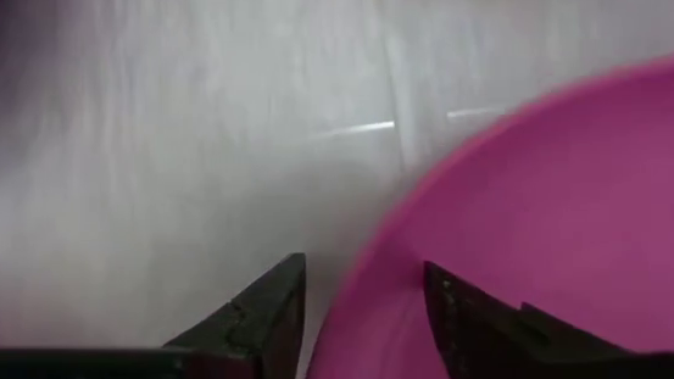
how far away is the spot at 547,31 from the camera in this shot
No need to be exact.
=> 116 millimetres.
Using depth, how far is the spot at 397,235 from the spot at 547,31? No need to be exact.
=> 73 millimetres.
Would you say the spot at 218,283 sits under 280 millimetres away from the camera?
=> Yep.
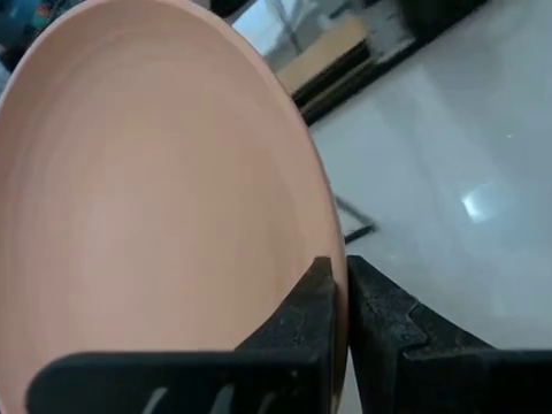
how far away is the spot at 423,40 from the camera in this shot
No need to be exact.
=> 447 millimetres.
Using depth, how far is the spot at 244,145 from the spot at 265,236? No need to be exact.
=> 34 millimetres.
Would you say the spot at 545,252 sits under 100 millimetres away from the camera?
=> Nope.
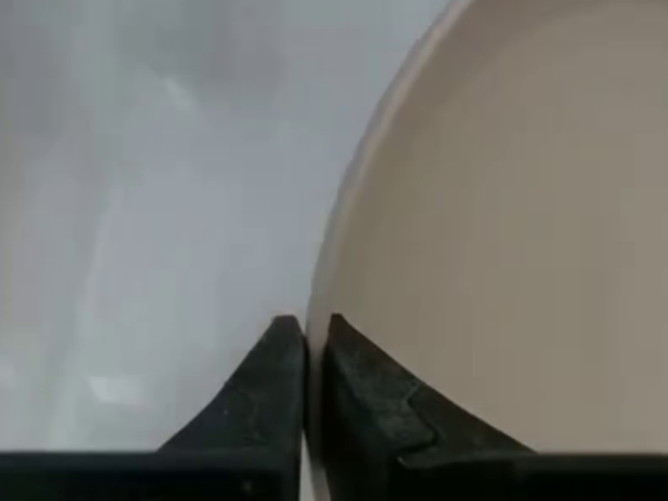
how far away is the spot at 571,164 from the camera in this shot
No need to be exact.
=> 158 millimetres.
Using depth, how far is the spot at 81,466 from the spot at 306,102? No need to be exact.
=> 295 millimetres.
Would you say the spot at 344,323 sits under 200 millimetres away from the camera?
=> Yep.
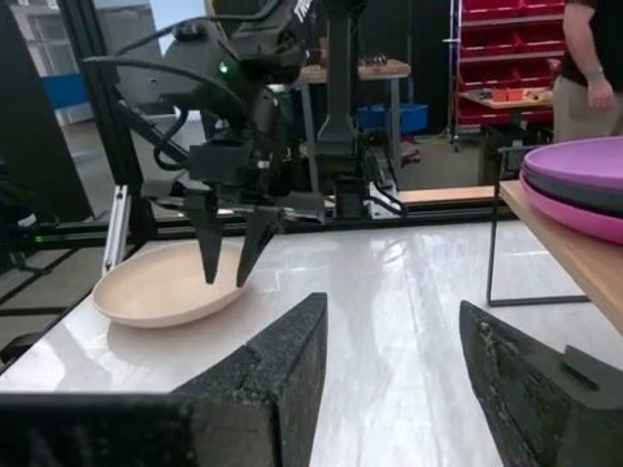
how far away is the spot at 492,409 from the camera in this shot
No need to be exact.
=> 83 millimetres.
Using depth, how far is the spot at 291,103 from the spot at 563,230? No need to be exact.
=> 2370 millimetres.
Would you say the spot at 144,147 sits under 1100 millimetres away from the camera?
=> Yep.
